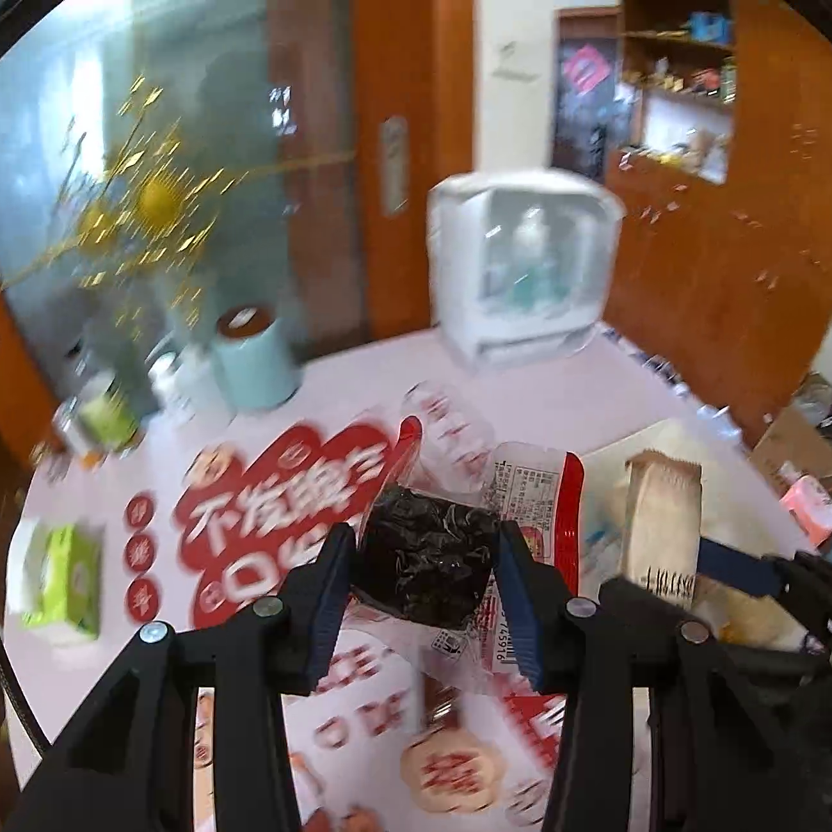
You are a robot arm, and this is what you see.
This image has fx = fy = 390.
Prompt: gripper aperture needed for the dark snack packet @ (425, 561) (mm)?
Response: 38 mm

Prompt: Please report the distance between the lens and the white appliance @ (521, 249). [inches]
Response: 20.2 in

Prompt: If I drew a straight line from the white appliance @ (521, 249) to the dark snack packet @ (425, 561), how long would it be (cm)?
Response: 52.7 cm

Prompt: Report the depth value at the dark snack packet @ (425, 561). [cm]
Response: 10.7 cm

